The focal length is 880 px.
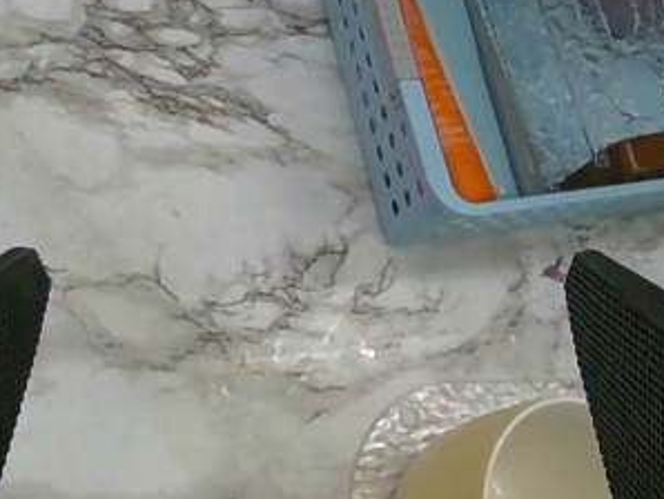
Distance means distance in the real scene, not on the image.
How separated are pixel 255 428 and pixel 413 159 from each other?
5.48 inches

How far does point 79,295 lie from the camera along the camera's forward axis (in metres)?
0.386

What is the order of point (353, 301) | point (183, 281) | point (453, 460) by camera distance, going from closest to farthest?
1. point (453, 460)
2. point (183, 281)
3. point (353, 301)

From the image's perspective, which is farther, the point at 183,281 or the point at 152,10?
the point at 152,10

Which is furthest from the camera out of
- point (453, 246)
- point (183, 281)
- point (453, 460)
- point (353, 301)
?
point (453, 246)

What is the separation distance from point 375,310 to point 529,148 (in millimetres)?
133

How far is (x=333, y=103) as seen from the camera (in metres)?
0.459

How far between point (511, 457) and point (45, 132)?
25.9cm

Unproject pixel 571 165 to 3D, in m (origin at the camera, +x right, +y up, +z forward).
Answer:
(0.137, 0.048, 0.496)

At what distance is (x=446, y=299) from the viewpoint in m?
0.451

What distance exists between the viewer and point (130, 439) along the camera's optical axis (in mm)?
378

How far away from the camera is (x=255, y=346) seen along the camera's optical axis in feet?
1.340

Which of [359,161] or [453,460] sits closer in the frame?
[453,460]

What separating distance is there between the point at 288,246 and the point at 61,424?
0.130 m

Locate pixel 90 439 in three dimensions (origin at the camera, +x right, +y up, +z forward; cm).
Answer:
(-10.0, -7.8, 37.2)

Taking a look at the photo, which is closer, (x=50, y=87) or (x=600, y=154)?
(x=50, y=87)

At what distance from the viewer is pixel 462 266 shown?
0.460 metres

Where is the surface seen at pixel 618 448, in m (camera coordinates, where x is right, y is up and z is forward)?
(0.041, -0.028, 0.128)

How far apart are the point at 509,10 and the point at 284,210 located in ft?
0.663

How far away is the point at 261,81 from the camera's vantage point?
0.448 metres

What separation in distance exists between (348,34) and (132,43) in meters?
0.110

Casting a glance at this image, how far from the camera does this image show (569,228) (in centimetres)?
49.2

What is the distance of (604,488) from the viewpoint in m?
0.356
